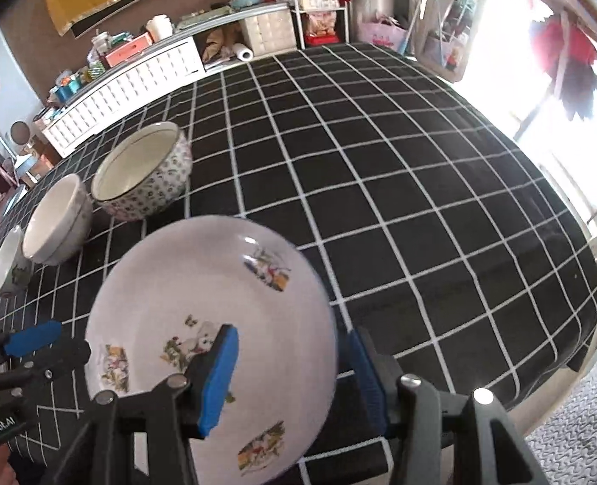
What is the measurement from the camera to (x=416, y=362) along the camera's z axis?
142 millimetres

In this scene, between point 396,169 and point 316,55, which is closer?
point 396,169

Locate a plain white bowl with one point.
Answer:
[59,221]

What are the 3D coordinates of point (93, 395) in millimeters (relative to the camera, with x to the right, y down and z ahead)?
(-145, 104, 115)

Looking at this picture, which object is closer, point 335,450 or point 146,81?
point 335,450

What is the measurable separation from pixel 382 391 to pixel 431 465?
3.3 cm

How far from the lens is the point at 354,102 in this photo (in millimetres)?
293

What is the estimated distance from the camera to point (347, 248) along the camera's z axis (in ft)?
0.62

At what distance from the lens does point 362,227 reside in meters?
0.20

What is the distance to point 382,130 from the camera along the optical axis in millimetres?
257

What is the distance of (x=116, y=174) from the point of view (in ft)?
0.73

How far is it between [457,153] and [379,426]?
0.27m

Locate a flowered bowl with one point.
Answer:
[143, 174]

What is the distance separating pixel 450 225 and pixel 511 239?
0.07 meters

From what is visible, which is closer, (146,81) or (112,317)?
(112,317)

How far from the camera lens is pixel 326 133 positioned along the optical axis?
0.858 feet

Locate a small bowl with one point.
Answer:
[7, 267]

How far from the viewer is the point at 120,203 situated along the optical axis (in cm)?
17.9

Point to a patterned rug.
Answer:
(567,442)

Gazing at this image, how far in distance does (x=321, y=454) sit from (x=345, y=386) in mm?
47

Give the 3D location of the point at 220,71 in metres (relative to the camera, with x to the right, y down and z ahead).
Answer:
(-0.149, -0.336, 0.410)
